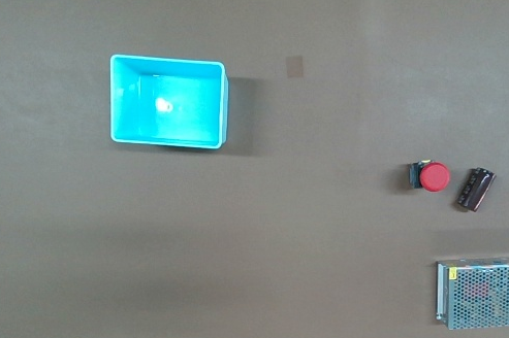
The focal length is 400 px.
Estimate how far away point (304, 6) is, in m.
0.56
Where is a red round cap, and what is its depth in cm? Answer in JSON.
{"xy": [435, 175], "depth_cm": 52.3}
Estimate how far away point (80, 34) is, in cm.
55.7
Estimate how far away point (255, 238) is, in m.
0.61
